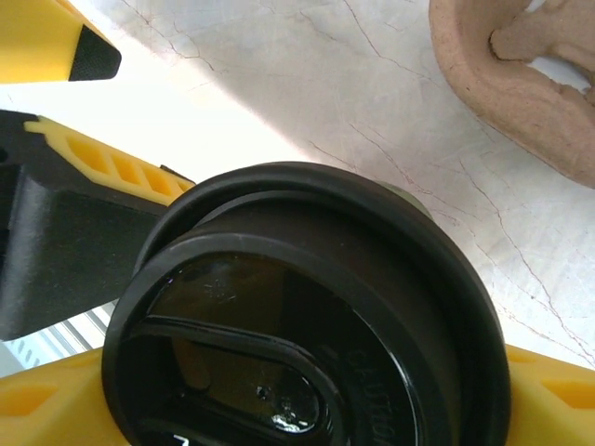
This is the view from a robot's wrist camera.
The point at column 53, row 123 and the glossy black lid at pixel column 306, row 316 sit about 3.0 inches from each other.
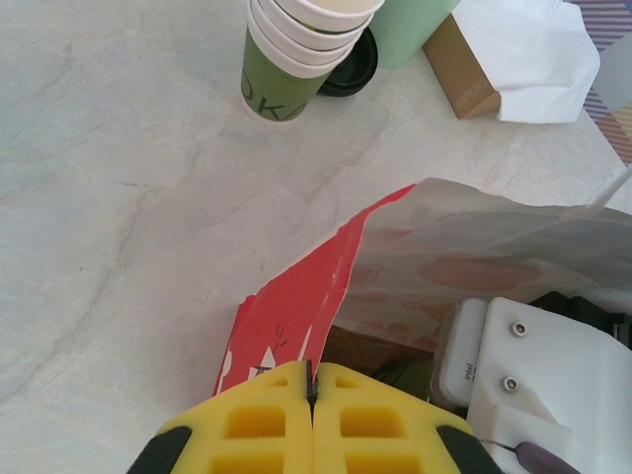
The point at column 552, row 413 and the point at column 506, row 427 sit about 0.7 inches from each other.
